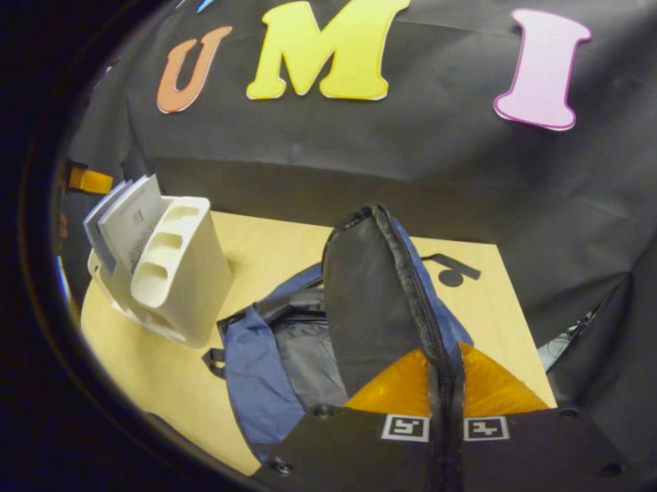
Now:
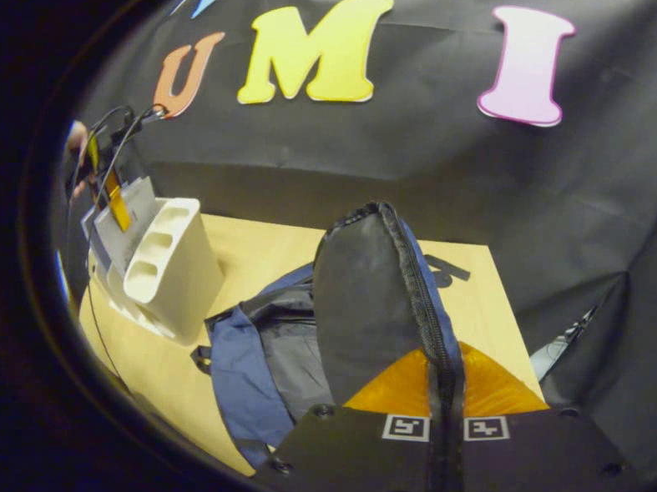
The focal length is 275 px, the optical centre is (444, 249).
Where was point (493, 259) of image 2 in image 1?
[502, 259]
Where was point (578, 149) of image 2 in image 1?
[588, 153]
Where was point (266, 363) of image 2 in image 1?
[283, 365]
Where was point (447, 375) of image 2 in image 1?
on the gripper
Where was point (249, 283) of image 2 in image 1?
[259, 282]
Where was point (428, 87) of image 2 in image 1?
[444, 89]
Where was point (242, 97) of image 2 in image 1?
[251, 93]
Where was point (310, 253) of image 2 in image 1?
[318, 253]
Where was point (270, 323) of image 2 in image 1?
[284, 324]
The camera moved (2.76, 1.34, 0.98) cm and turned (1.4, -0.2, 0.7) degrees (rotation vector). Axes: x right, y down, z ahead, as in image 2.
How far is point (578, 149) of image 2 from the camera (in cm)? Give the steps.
Same point in image 1: (588, 153)
Lens distortion: too large to triangulate
Estimated depth ≈ 49.4 cm
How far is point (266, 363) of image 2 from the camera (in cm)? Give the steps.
Same point in image 1: (283, 365)
Lens distortion: too large to triangulate
Estimated depth ≈ 30.6 cm
